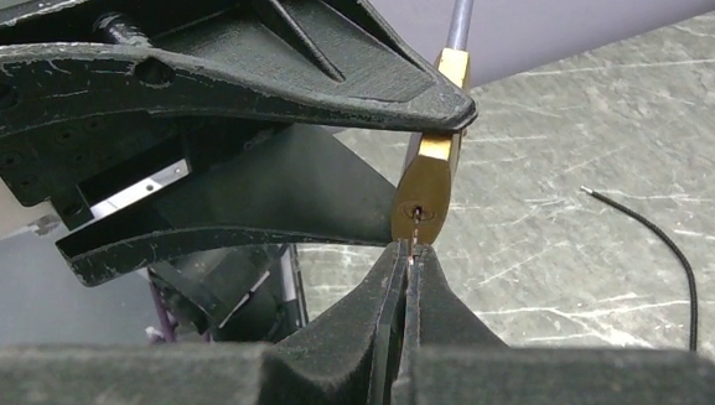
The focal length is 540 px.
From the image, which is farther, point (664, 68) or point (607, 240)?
point (664, 68)

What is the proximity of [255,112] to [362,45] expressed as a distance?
38mm

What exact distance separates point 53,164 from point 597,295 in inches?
17.30

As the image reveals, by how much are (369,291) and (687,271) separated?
459 millimetres

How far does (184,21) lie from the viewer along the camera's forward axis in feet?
0.519

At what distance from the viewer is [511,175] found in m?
0.590

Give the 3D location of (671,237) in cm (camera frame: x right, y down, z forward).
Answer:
(30.3, 3.4, 48.4)

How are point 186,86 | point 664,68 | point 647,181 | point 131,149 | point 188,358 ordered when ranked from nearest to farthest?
point 188,358
point 186,86
point 131,149
point 647,181
point 664,68

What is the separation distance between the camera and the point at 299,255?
59.5 cm

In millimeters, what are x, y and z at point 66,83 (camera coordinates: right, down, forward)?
(-67, -28, 135)

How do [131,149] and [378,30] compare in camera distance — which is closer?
[378,30]

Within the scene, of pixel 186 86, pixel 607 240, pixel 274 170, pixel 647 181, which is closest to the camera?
pixel 186 86

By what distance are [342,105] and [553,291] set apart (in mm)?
404

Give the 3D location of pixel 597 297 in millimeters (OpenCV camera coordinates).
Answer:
(218, 87, 466)

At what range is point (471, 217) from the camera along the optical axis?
0.566 metres

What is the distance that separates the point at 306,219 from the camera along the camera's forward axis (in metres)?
0.194

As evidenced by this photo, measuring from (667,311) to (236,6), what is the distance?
0.439m

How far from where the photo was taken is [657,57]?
656mm

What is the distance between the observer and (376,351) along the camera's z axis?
78 mm

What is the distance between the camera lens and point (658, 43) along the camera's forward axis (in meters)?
0.673

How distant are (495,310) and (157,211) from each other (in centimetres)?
36.5

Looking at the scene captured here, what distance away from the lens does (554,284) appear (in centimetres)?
48.7

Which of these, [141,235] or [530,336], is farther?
[530,336]
